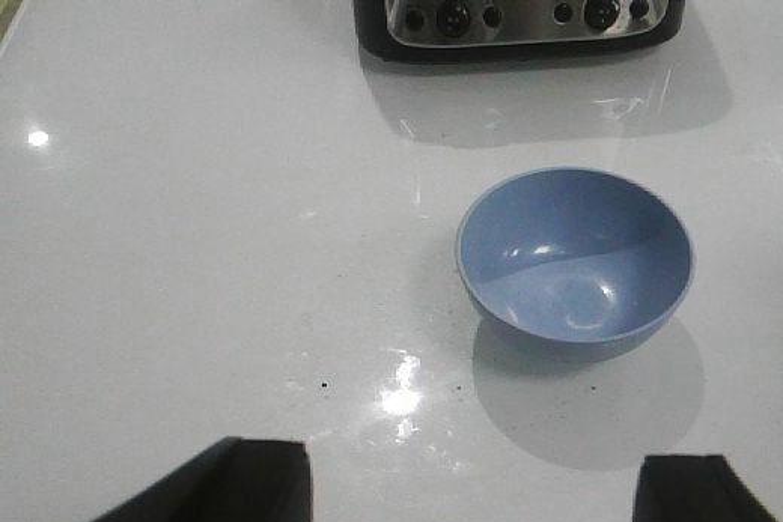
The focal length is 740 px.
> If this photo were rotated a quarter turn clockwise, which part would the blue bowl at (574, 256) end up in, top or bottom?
Bottom.
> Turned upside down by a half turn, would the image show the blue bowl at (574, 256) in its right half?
No.
